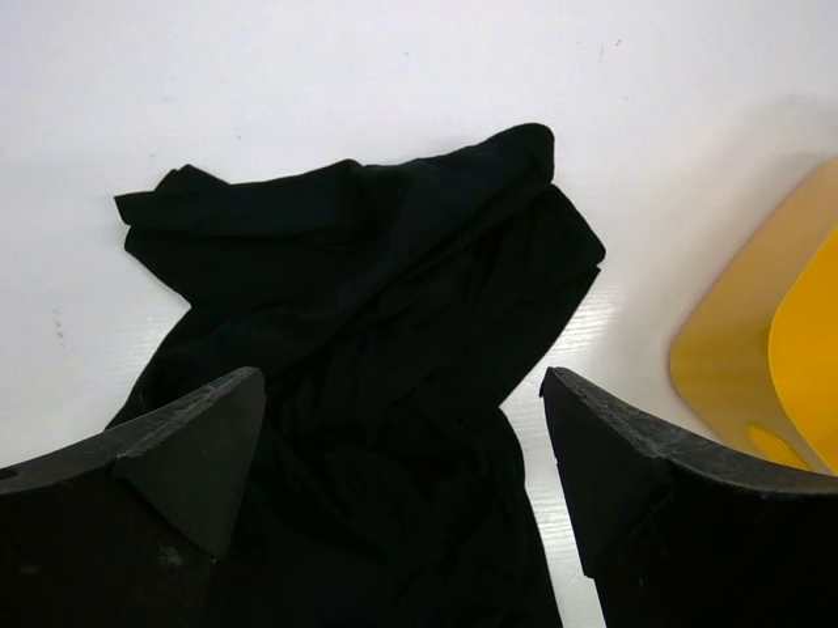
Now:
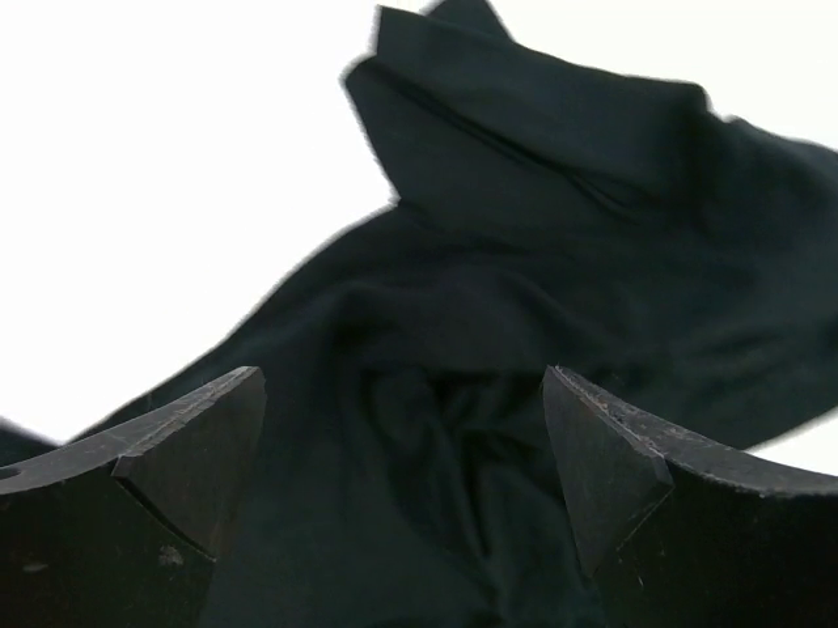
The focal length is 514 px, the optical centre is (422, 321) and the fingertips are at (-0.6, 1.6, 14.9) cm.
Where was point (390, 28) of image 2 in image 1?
[127, 206]
